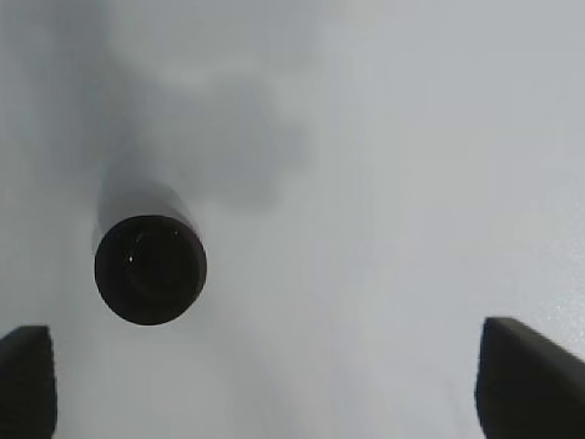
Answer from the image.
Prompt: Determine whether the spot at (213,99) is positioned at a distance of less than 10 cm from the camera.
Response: No

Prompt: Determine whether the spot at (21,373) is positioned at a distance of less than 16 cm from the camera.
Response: Yes

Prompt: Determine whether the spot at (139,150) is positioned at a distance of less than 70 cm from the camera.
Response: Yes

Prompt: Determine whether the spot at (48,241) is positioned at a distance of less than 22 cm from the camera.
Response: No

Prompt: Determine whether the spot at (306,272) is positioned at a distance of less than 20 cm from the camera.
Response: No

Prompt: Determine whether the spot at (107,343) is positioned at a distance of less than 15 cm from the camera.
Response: No

